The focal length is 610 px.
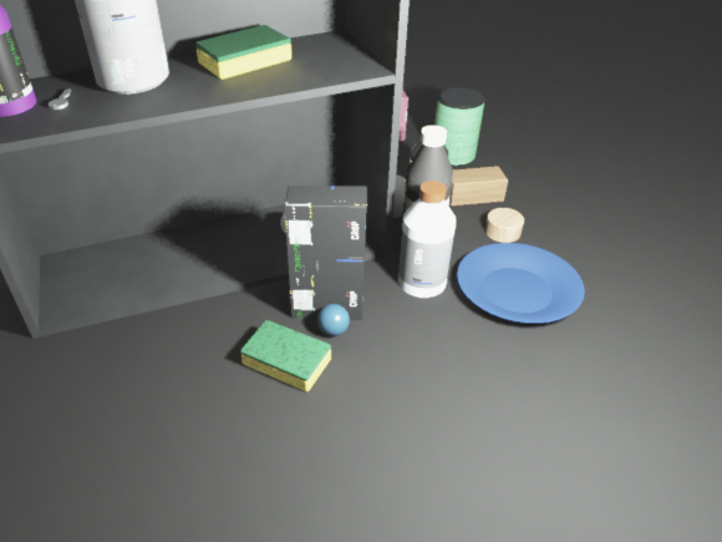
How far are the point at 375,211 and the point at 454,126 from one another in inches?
9.80

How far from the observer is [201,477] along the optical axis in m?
0.601

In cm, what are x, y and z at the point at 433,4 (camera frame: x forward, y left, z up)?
(171.3, -19.5, 72.7)

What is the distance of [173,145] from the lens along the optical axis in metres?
0.822

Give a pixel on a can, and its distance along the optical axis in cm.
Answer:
(459, 122), 101.1 cm

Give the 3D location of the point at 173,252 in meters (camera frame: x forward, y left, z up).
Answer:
(0.858, 0.269, 0.027)

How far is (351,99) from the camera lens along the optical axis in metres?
0.855

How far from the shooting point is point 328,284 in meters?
0.740

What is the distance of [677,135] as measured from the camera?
1.156 m

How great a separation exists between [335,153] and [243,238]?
0.192m

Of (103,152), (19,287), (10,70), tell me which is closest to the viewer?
(10,70)

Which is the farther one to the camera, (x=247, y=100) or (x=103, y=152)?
(x=103, y=152)

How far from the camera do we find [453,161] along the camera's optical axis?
3.467 feet

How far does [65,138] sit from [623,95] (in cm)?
108.1

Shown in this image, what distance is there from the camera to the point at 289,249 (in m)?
0.705

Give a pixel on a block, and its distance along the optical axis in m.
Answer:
[477,186], 0.960 m

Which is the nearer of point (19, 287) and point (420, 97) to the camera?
point (19, 287)

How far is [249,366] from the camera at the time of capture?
711 millimetres

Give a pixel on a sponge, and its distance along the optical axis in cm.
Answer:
[243, 51], 69.3 cm

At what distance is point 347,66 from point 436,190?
0.584ft

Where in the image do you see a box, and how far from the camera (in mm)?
(325, 248), 704 mm
